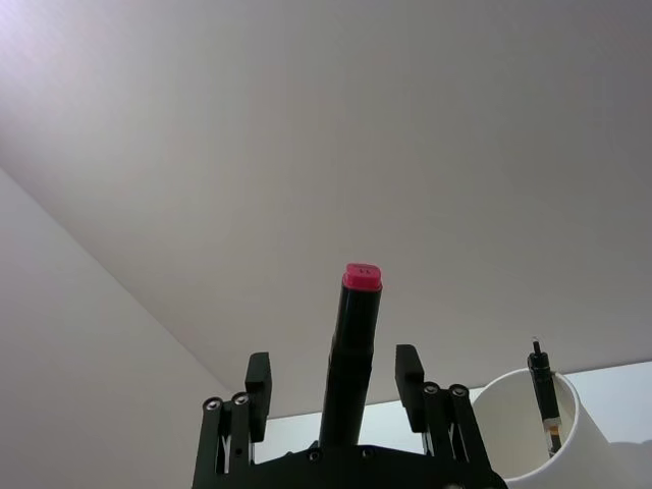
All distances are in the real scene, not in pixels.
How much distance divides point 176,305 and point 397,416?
47.1cm

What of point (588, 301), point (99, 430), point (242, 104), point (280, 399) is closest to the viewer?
point (588, 301)

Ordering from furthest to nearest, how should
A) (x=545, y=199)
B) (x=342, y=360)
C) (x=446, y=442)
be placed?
(x=545, y=199) > (x=342, y=360) > (x=446, y=442)

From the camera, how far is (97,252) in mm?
832

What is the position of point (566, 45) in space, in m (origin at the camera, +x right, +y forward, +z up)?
(0.155, 0.252, 0.127)

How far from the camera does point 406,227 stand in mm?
406

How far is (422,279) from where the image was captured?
43.9cm

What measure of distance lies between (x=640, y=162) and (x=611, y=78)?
0.063 m

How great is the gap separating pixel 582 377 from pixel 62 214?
0.888 m

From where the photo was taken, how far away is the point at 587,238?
32.1 centimetres

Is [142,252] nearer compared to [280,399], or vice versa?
[142,252]

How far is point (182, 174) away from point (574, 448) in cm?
48.8

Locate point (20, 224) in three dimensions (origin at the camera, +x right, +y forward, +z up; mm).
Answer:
(-528, 696, 36)

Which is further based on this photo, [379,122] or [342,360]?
[379,122]

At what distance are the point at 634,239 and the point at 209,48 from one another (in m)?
0.402

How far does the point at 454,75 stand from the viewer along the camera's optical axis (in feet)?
0.970

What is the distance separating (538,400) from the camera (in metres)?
0.276

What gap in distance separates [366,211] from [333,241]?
6.9 cm

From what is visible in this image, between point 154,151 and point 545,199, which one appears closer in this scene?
point 545,199

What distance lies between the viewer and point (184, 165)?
510mm

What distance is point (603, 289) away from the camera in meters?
0.341

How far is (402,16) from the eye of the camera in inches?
11.33

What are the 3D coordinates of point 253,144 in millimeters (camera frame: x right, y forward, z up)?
(-75, 436, 110)
